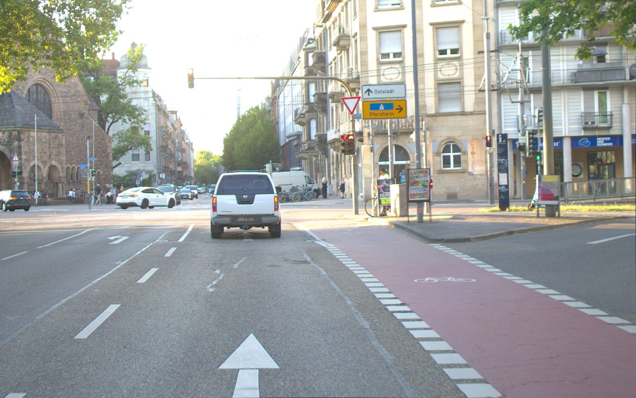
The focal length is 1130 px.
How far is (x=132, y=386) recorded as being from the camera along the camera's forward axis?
816 cm

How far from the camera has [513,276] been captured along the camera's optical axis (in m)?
16.7

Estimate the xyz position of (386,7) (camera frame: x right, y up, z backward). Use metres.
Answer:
(4.74, 12.43, -75.79)

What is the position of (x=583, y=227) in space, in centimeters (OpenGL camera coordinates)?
(684, -82, -2905)

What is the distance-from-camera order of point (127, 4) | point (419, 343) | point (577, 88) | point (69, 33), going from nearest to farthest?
1. point (419, 343)
2. point (127, 4)
3. point (69, 33)
4. point (577, 88)

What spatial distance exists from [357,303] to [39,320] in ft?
12.0

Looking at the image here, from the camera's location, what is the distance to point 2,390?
8090 millimetres

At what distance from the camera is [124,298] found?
14.1 m

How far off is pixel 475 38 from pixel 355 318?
2507 inches

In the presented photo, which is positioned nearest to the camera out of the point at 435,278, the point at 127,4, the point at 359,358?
the point at 359,358

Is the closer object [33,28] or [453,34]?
[33,28]

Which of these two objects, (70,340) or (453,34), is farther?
(453,34)

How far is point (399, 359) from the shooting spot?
9429 millimetres

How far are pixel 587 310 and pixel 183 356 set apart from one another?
16.5 feet

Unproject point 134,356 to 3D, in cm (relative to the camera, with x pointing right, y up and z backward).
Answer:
(-153, -135, -961)

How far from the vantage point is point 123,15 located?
43.9 meters

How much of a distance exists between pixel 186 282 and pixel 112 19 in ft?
94.4

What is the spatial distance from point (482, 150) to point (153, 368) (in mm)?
65962

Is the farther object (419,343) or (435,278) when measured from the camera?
(435,278)

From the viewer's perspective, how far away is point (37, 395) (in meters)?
7.85

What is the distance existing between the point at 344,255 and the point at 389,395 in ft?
43.8

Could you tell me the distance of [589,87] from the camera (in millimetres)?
71663

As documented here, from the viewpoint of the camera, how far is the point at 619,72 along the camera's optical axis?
70414mm
